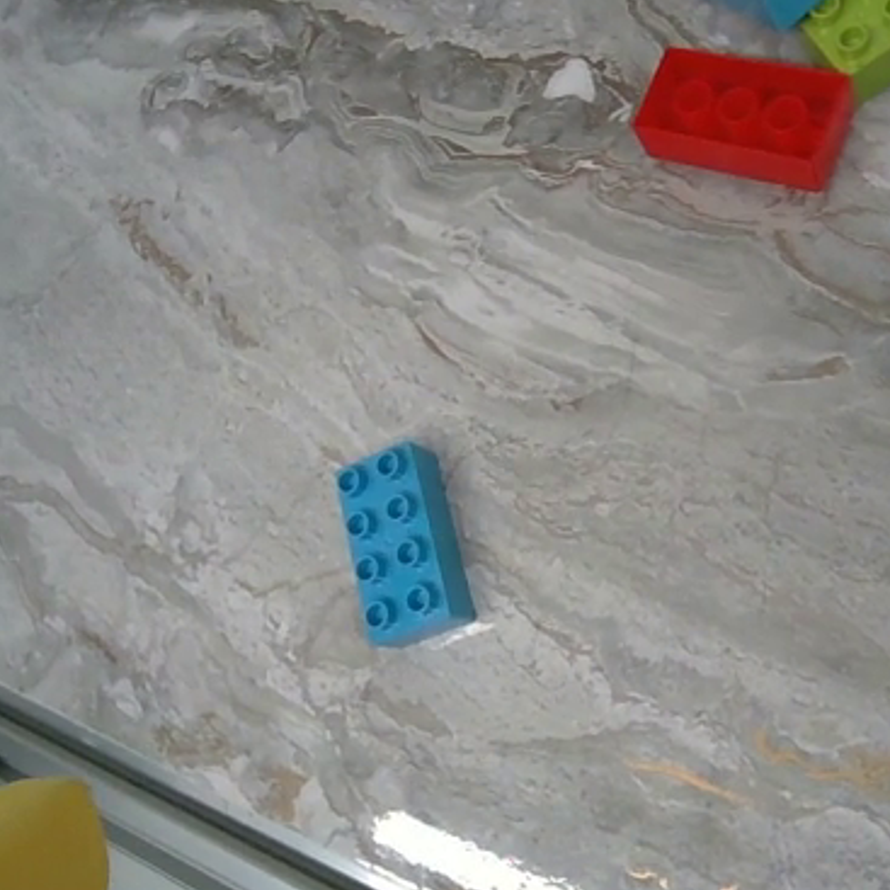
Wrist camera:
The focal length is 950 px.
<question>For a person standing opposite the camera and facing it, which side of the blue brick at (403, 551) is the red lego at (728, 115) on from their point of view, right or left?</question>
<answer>left</answer>
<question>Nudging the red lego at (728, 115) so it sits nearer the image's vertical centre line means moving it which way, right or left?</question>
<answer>left</answer>
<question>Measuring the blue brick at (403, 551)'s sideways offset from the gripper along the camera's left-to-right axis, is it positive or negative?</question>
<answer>negative</answer>
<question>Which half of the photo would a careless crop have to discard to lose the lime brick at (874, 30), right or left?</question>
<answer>right</answer>
